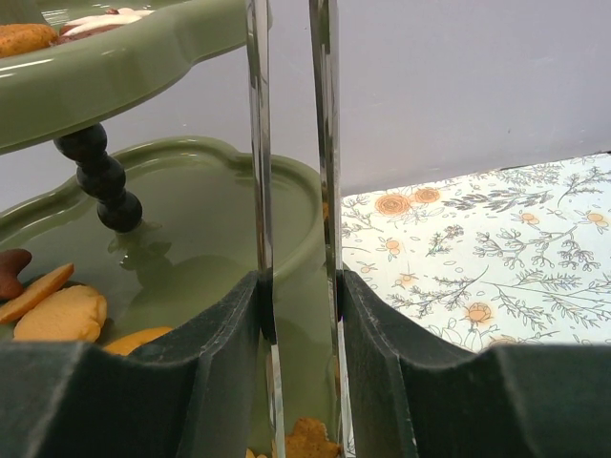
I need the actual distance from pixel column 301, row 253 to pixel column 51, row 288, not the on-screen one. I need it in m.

My estimate is 0.125 meters.

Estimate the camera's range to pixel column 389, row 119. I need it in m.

Its depth is about 0.406 meters.

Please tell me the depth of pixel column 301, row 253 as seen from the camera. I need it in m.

0.192 meters.

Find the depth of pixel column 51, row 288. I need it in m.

Looks like 0.184 meters.

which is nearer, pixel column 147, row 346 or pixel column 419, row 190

It's pixel column 147, row 346.

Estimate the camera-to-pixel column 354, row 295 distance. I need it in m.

Pixel column 354, row 295 sits about 0.115 meters away.

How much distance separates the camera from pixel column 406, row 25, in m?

Roughly 0.344 meters from the viewpoint.

